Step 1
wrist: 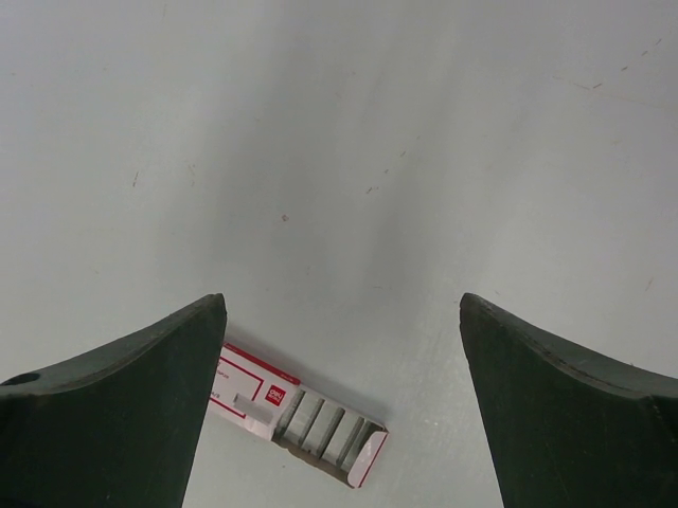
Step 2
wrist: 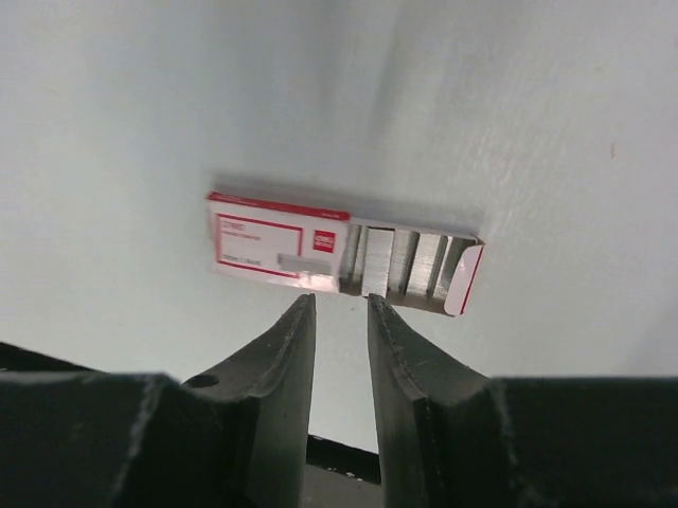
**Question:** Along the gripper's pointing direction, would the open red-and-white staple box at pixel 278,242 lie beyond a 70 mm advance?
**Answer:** No

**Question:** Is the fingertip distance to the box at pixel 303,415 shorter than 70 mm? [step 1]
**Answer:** No

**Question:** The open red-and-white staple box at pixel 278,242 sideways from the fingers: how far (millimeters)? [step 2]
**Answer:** 30 left

